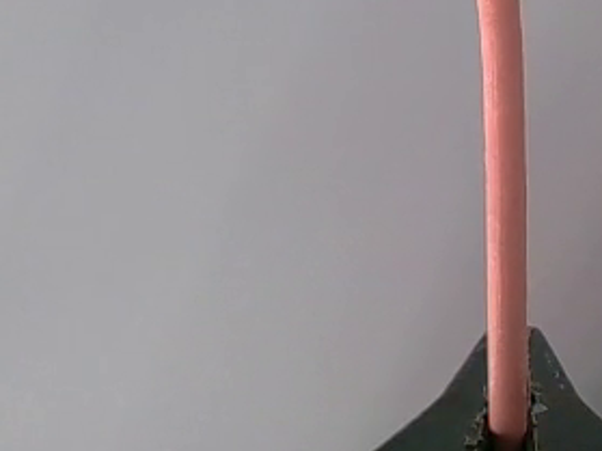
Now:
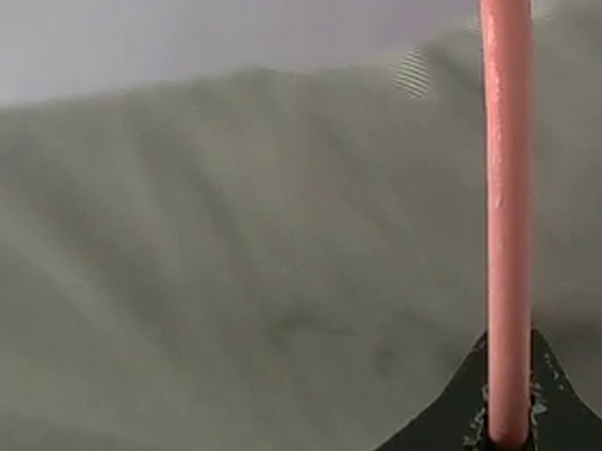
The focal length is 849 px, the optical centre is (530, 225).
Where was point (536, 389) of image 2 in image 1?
on the gripper
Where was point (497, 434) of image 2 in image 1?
on the gripper
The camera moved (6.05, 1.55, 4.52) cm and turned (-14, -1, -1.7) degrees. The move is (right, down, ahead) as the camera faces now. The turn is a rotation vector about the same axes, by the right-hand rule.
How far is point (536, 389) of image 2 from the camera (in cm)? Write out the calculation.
In image 1: it moves with the camera, so can't triangulate
Depth ≈ 11.4 cm
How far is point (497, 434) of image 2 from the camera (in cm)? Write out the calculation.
In image 1: it moves with the camera, so can't triangulate
Depth ≈ 10.0 cm
